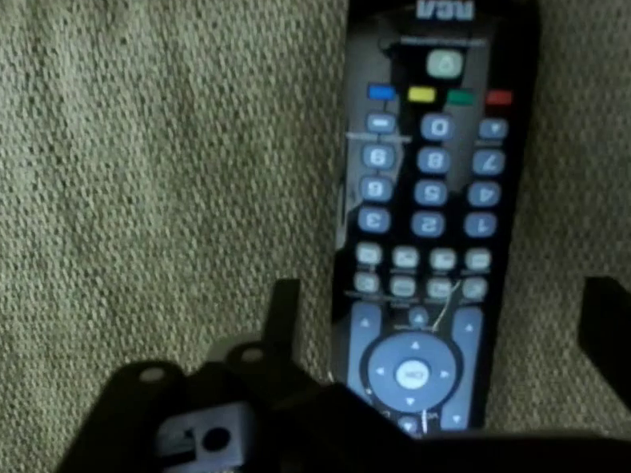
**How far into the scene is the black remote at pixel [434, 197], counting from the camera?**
15.2 cm

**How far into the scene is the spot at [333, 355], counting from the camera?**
17.4 cm

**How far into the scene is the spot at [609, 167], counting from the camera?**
17.6 cm

